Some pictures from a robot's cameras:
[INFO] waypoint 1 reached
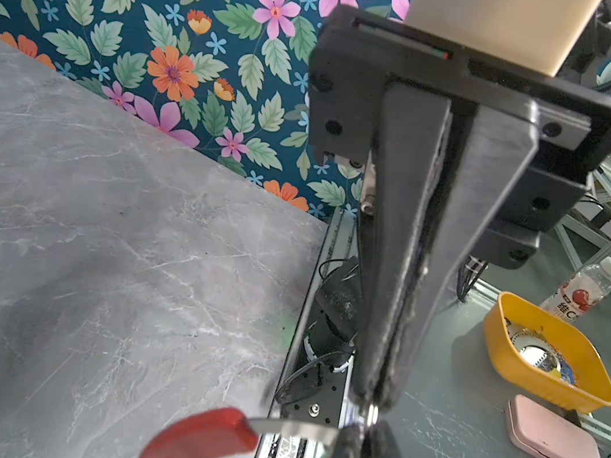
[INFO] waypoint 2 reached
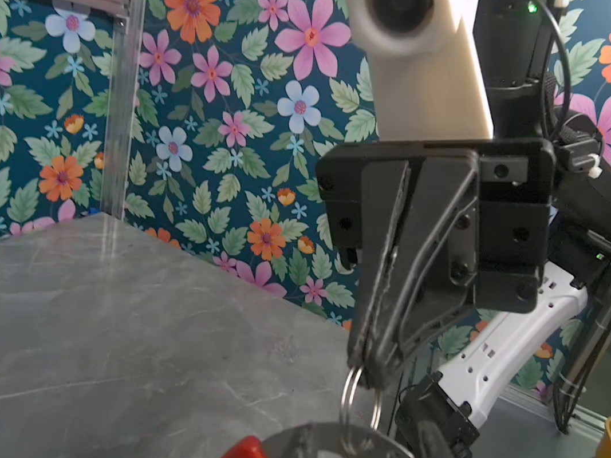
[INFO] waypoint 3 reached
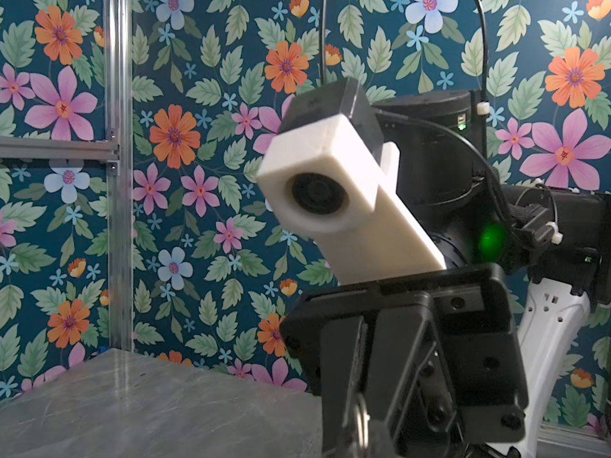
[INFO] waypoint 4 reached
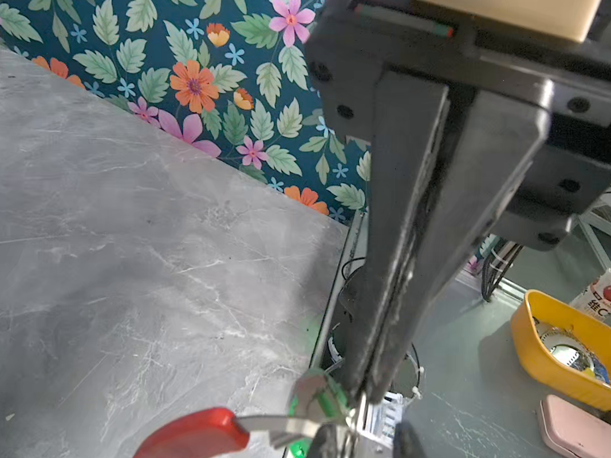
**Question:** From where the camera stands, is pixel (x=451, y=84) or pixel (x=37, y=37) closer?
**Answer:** pixel (x=451, y=84)

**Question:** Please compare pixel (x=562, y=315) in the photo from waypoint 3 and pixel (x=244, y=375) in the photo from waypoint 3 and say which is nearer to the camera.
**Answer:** pixel (x=562, y=315) in the photo from waypoint 3

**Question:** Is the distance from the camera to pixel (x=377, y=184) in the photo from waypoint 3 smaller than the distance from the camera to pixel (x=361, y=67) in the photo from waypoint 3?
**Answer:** yes

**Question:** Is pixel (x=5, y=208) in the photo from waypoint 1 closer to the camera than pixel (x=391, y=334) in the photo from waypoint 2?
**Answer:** no

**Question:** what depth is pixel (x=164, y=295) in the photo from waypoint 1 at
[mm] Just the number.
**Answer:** 495

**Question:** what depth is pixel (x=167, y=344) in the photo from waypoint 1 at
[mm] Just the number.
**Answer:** 456

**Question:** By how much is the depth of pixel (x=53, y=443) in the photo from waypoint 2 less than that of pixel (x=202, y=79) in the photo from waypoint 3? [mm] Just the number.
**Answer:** 349

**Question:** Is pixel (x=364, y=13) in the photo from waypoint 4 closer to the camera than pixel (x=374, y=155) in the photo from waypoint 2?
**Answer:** yes

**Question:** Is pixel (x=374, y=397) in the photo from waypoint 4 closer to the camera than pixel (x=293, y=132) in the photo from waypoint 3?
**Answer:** yes

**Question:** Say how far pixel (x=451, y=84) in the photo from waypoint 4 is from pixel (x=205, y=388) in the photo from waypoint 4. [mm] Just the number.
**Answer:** 407

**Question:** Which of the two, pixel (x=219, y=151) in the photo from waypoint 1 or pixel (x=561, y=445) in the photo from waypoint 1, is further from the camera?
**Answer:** pixel (x=219, y=151) in the photo from waypoint 1

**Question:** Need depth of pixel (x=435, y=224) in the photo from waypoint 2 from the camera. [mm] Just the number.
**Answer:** 126

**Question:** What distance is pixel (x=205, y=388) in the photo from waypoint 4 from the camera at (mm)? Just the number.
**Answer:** 429

